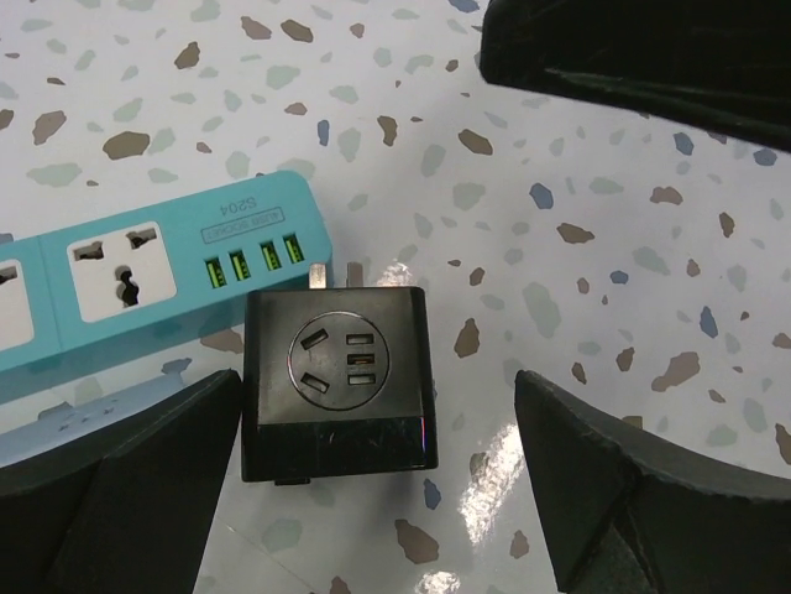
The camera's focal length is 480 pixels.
For the teal power strip to get to the black cube adapter, it must be dragged across the image to the right.
Sliding the black cube adapter over to the teal power strip would move it in the image in this vertical direction: up.
